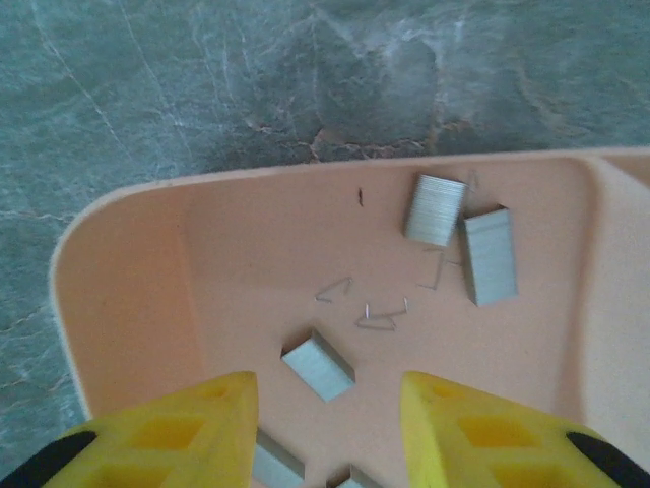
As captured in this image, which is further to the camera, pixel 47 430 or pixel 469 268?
pixel 47 430

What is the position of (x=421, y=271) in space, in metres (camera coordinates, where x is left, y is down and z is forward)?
(-0.027, 0.009, 0.116)

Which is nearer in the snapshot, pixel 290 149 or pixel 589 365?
pixel 290 149

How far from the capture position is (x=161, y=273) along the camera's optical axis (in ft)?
0.339

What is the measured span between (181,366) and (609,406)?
0.426 ft

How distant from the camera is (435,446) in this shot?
6.6cm

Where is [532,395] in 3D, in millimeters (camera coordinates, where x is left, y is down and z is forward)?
(-69, 52, 133)

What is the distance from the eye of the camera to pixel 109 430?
0.211ft

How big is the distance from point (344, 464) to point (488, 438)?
85mm

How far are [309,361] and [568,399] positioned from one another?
0.293 feet

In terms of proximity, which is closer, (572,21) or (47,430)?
(572,21)

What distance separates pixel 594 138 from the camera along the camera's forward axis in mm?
106

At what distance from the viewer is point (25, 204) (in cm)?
10.8

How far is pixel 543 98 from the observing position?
0.335 feet

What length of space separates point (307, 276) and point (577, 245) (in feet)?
0.257

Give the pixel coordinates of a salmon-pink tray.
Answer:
(132, 285)

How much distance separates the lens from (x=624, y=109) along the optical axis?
0.104 meters

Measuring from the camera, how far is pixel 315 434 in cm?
13.6
